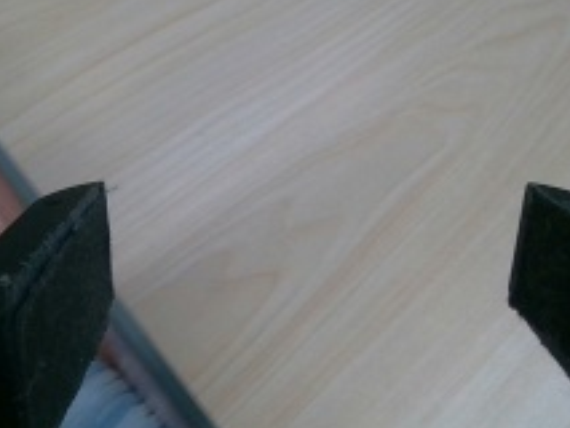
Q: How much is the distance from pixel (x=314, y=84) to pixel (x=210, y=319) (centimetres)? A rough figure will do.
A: 13 centimetres or so.
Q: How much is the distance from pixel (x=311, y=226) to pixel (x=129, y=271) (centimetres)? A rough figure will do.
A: 8 centimetres or so.
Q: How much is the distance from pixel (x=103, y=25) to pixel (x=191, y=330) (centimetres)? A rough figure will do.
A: 16 centimetres or so.
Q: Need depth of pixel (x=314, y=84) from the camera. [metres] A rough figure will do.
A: Its depth is about 0.30 metres.
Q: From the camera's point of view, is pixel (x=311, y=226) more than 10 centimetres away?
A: Yes.
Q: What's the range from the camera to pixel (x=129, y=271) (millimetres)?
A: Depth: 244 millimetres.
